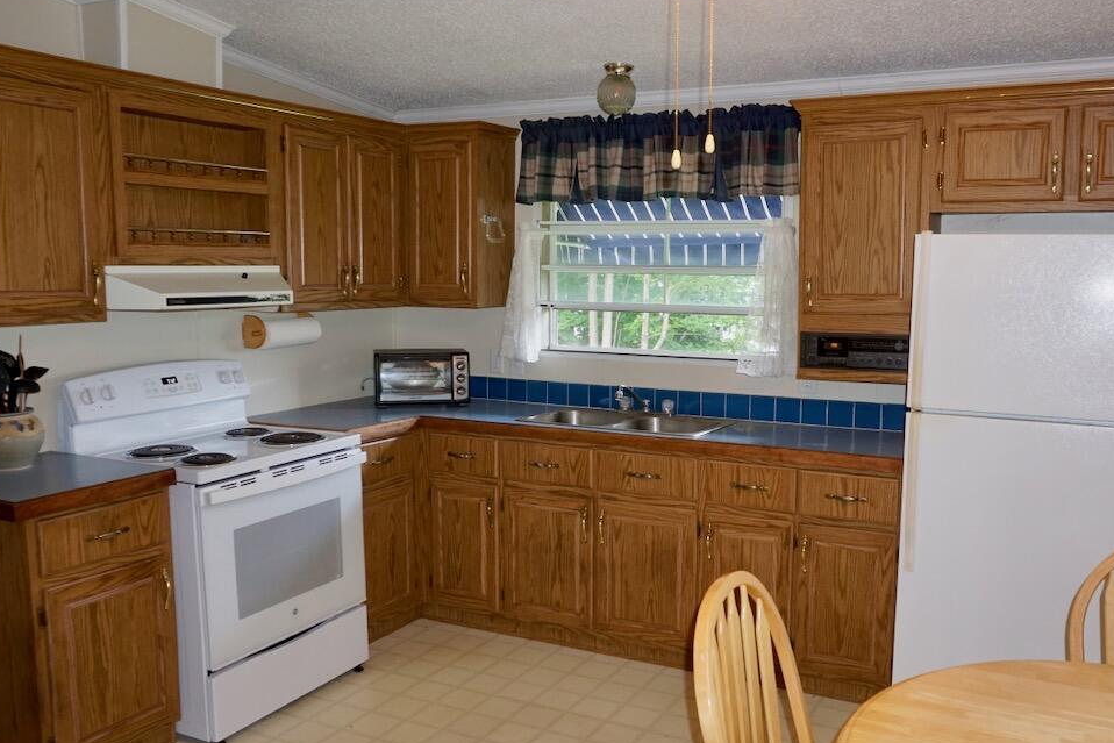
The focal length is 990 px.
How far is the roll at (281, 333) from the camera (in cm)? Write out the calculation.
Edges: (240, 332), (322, 329)
Physical size ≈ 35.3 cm
Apparent size = √((322 − 240)² + (332 − 329)²) = 82 px
Depth = focal length × physical size / apparent size = 990 × 35.3 / 82 = 426.2 cm
